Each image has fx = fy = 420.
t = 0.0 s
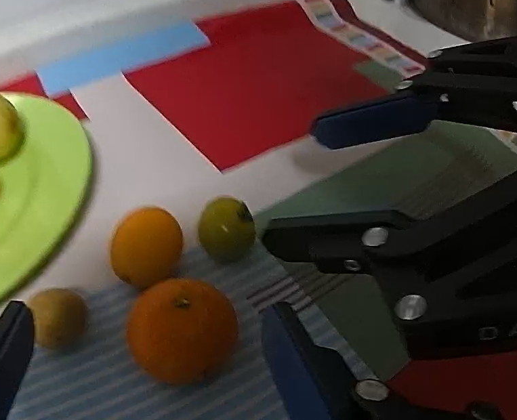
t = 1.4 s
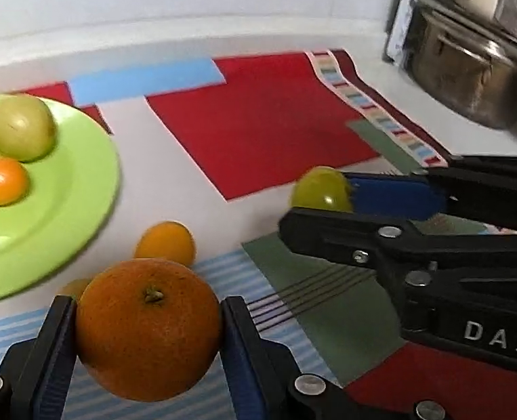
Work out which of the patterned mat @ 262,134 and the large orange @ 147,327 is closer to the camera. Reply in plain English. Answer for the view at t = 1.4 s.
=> The large orange.
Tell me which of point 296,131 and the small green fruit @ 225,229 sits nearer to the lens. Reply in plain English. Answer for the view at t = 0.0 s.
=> It's the small green fruit @ 225,229.
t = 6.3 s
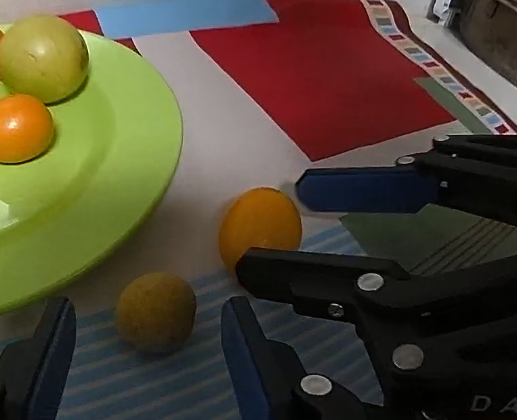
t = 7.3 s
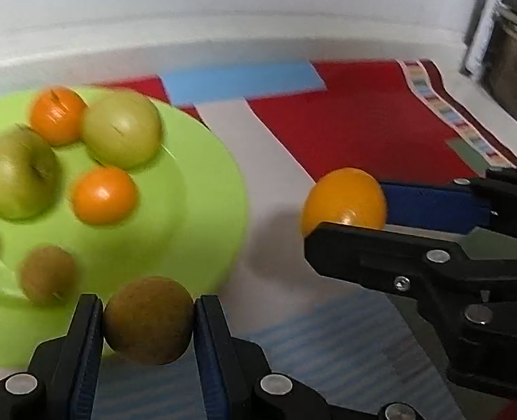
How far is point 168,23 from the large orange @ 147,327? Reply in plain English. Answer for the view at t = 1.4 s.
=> Approximately 0.373 m.
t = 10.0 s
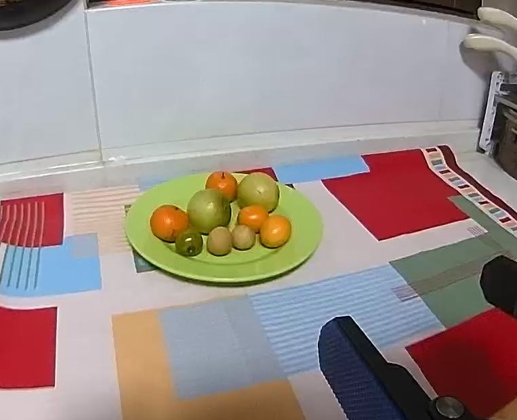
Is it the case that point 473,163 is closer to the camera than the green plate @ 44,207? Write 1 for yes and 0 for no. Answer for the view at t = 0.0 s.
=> 0
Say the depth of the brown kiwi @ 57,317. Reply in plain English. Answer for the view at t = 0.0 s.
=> Approximately 0.145 m.
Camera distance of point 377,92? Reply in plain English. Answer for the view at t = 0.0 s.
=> That's 0.326 m.
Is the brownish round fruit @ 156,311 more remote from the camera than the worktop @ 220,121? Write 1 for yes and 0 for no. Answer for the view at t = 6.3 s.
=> 0
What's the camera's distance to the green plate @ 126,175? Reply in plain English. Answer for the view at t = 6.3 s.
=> Approximately 0.166 m.
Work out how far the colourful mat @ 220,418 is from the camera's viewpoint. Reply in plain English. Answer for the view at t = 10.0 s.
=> Approximately 0.268 m.
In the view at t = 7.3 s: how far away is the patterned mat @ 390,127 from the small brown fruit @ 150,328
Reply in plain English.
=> My estimate is 0.317 m.
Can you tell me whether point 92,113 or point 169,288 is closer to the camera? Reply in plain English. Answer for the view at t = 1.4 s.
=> Closer: point 169,288
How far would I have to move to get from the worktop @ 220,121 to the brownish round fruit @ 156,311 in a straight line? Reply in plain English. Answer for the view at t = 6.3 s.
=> It's about 0.137 m.
